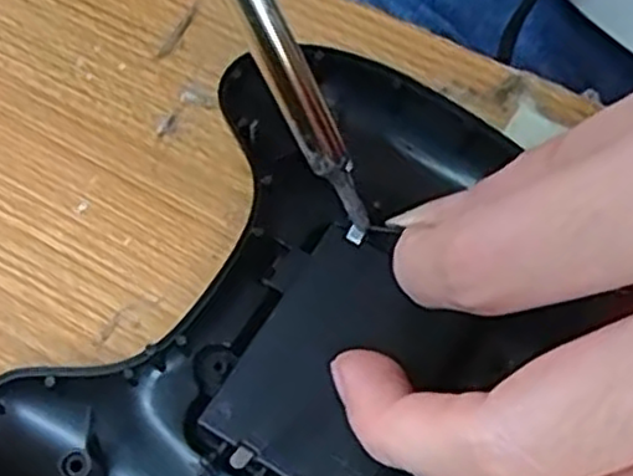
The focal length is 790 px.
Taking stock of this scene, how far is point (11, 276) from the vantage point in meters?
0.177

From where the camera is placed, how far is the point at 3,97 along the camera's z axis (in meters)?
0.199

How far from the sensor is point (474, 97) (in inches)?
8.03

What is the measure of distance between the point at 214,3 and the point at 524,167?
10.1 cm

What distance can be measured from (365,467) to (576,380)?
51 mm

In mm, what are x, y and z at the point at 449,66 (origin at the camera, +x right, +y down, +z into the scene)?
(32, -41, 207)

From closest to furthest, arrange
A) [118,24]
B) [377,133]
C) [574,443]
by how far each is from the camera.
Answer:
[574,443], [377,133], [118,24]

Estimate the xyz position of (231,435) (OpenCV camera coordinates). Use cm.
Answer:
(-1.7, 3.8, 15.0)

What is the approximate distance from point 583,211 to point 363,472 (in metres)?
0.065

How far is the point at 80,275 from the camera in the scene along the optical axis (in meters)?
0.178

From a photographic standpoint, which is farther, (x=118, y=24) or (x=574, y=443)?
(x=118, y=24)

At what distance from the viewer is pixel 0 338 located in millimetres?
170

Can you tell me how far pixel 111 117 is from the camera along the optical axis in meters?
0.197

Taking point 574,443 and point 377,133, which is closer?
point 574,443

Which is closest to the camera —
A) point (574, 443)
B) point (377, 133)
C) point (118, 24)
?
point (574, 443)

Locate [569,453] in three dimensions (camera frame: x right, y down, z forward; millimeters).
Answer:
(34, 29, 108)

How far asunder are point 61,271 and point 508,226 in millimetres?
105

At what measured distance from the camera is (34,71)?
202 millimetres

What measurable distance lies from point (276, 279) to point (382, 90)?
0.050 metres

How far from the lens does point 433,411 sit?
12.3 centimetres

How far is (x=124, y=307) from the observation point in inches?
6.92

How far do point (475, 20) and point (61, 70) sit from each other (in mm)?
163
